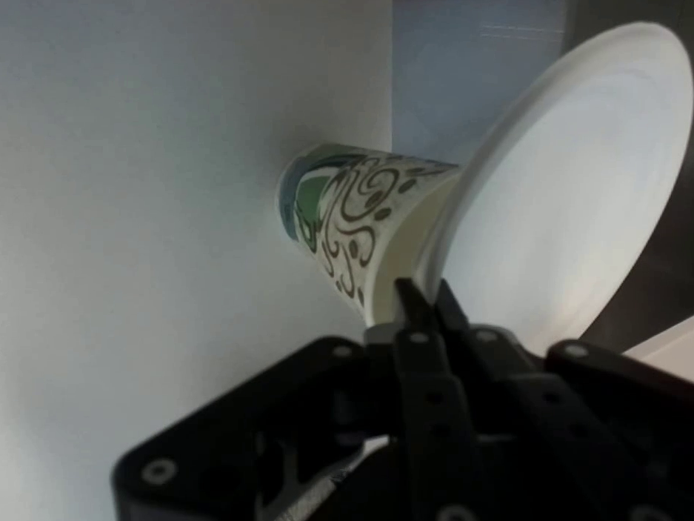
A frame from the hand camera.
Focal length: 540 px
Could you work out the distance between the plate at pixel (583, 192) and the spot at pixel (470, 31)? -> The distance is about 17.1 cm.
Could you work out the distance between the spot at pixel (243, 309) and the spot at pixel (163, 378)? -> The distance is about 5.9 cm.
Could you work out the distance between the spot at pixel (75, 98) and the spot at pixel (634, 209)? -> The distance is about 22.3 cm.
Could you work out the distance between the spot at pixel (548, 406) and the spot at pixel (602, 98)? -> The distance is about 10.1 cm.
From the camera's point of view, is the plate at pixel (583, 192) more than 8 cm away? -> yes
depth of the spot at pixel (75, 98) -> 22.4 cm or so.
